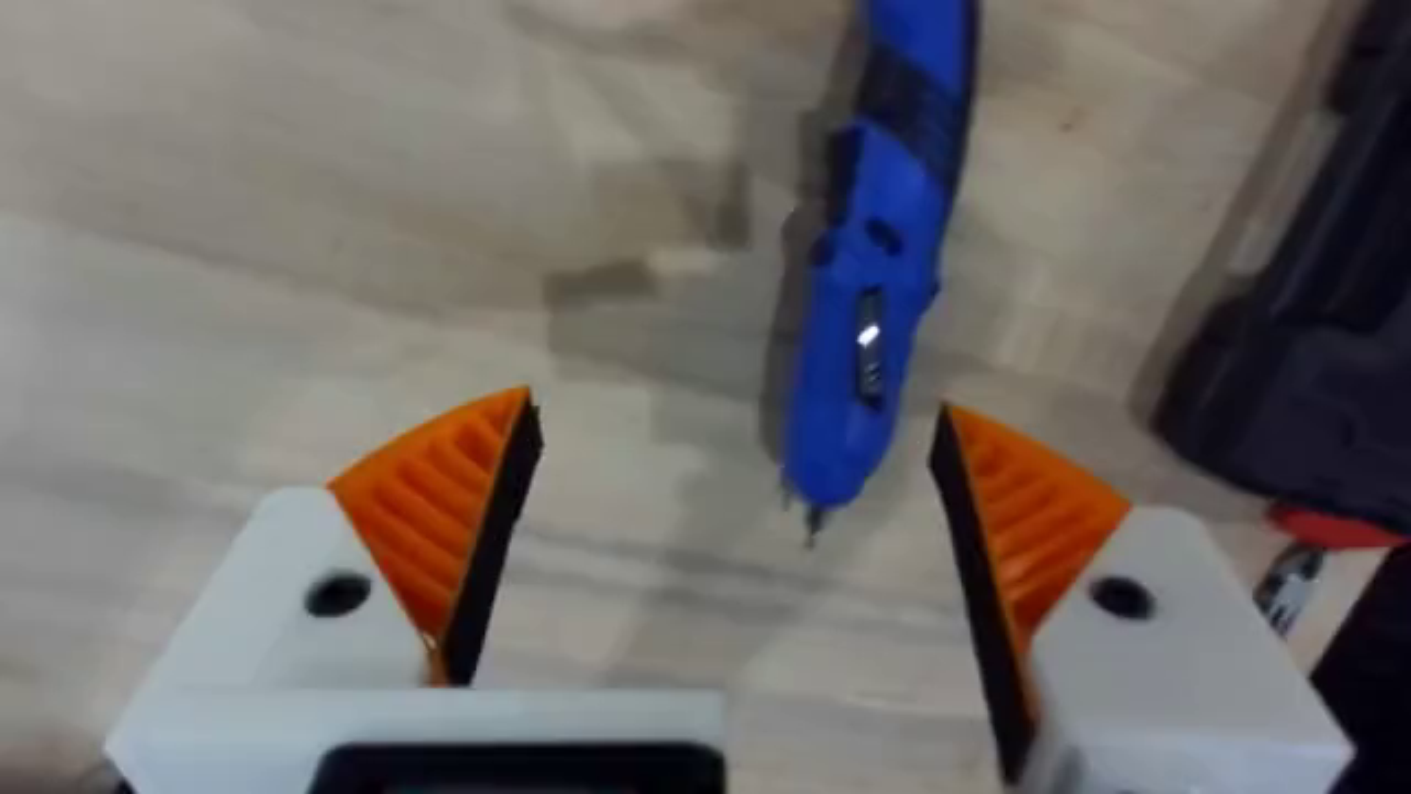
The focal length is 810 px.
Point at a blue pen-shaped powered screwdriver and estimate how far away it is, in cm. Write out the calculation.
Location: (898, 146)
Edge pixels: (811, 255), (938, 276)
Size in pixels = √((938 − 811)² + (276 − 255)²) = 129 px
Real size ≈ 5.0 cm
Depth = focal length × real size / size in pixels = 810 × 5.0 / 129 = 31.4 cm
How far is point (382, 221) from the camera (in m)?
0.320
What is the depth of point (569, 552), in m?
0.371
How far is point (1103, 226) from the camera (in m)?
0.360
